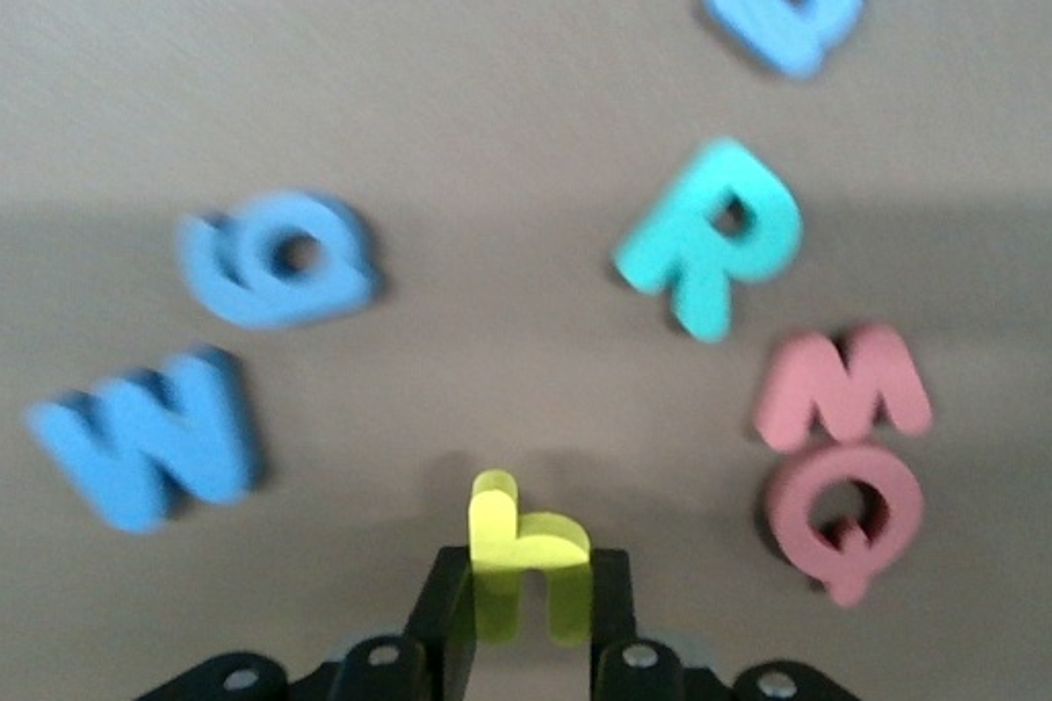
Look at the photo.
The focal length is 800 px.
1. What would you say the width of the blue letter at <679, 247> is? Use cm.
3 cm
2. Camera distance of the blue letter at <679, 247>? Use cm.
16 cm
